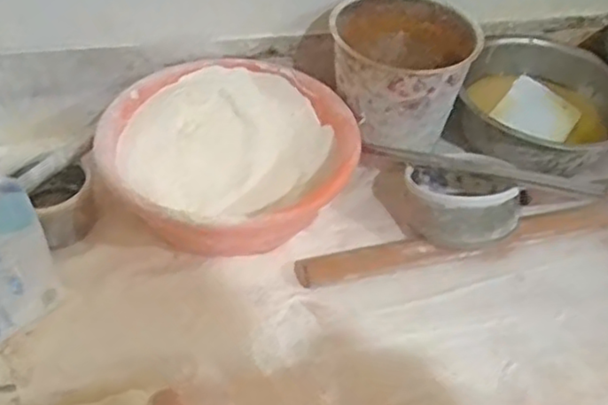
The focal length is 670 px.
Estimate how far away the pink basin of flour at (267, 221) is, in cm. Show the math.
Edges: (92, 155), (361, 155)
Actual size ≈ 30.0 cm
Size in the image = 361 - 92 = 269 px
Depth = focal length · actual size / size in the image = 670 · 30.0 / 269 = 74.7 cm
